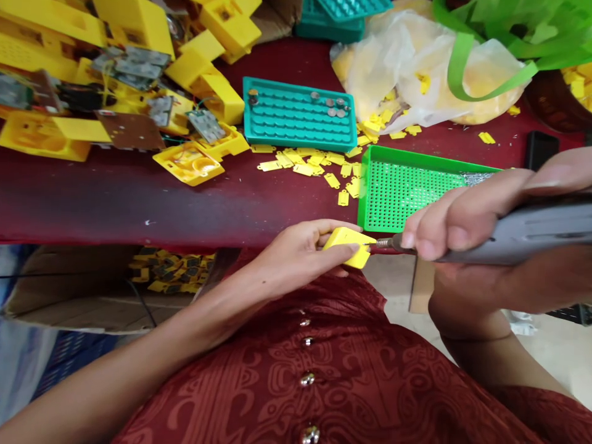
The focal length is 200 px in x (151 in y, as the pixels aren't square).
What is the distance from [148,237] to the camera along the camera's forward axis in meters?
0.256

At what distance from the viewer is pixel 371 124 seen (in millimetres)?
261

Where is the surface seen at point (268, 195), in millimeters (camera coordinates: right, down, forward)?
(-31, -43, 263)

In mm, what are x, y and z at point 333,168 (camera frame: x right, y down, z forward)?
(51, -96, 268)

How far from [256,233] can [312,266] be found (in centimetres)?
12.4

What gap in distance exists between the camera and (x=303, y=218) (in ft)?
0.850

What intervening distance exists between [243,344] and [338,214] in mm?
194

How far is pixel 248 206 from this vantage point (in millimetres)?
260

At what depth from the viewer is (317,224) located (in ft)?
0.626

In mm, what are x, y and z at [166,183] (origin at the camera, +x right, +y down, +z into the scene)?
(-138, -57, 262)

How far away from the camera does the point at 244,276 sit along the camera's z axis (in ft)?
0.515

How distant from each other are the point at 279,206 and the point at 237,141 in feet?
0.335

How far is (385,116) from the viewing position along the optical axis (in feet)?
0.911

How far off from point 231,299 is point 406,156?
275 millimetres

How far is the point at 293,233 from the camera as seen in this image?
0.576 ft

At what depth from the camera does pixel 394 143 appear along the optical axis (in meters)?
0.281

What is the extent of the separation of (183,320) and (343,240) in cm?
14.0
